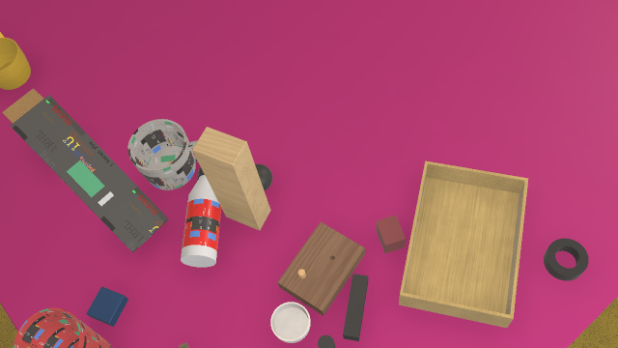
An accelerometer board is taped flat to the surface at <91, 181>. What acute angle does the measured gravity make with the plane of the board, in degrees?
63°

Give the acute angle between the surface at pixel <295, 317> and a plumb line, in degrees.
90°

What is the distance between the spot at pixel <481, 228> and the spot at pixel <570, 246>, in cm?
12.0 cm

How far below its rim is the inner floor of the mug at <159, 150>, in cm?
6.8 cm

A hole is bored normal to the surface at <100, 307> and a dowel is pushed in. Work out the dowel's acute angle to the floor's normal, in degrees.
0°

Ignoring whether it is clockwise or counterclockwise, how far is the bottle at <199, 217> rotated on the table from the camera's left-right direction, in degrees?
89°

